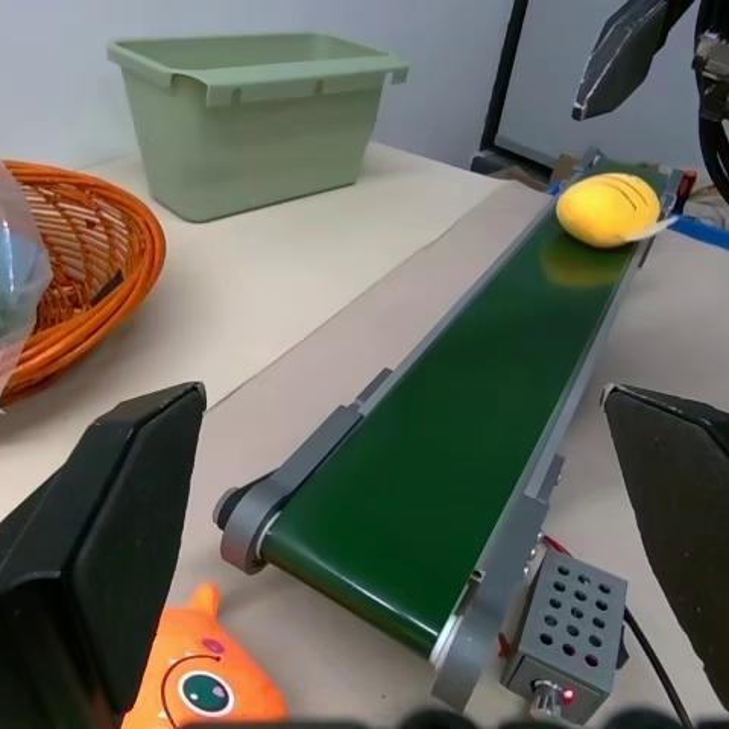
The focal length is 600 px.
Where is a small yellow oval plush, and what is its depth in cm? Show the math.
Position in the image: (611, 211)
Edges: (562, 225), (656, 194)
Span in the image = sqrt((656 - 562)**2 + (225 - 194)**2) = 99 px
Real span ~ 8.2 cm
Depth = focal length * real span / span in the image = 600 * 8.2 / 99 = 49.7 cm
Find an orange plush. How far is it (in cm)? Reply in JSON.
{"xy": [202, 676], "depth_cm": 20.6}
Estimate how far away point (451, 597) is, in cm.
21.8
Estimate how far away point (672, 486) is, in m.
0.08
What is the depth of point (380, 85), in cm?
63.9
